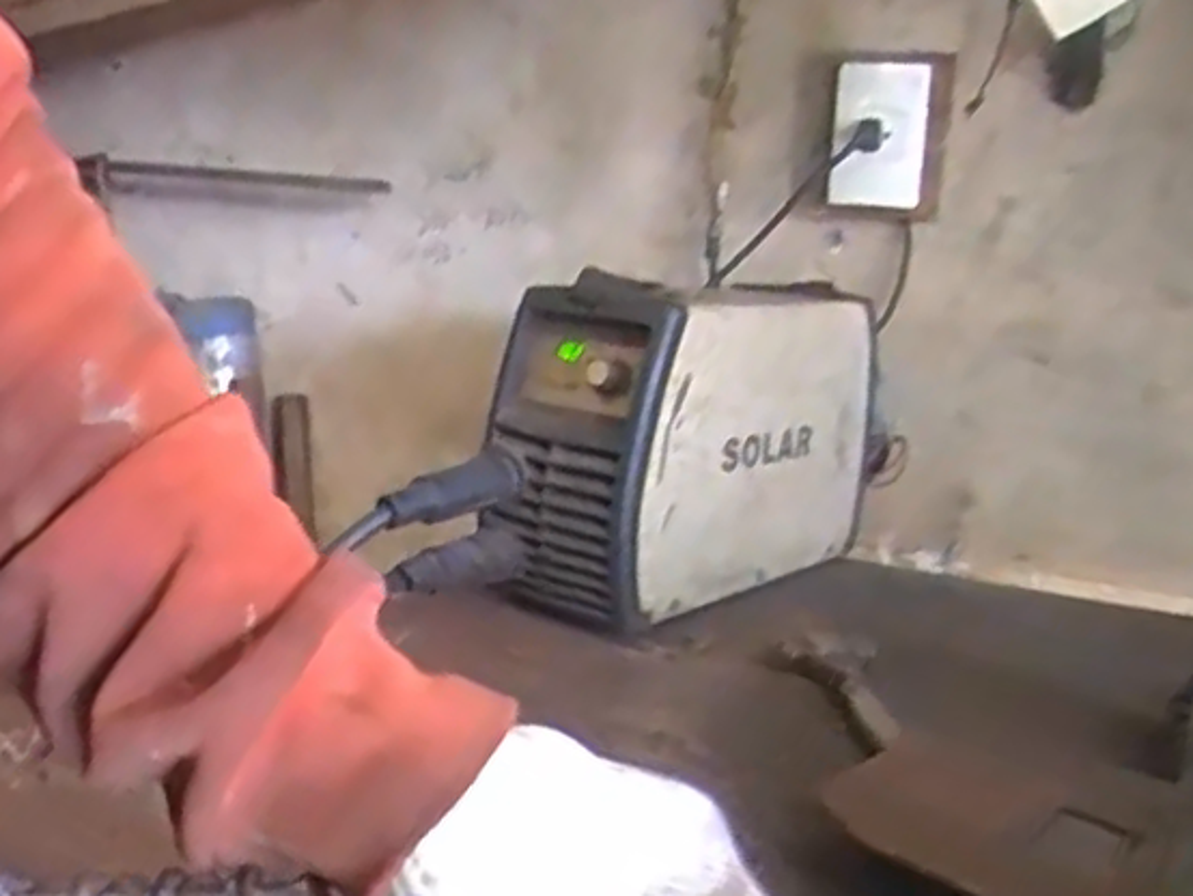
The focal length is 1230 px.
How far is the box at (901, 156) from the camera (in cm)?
99.4
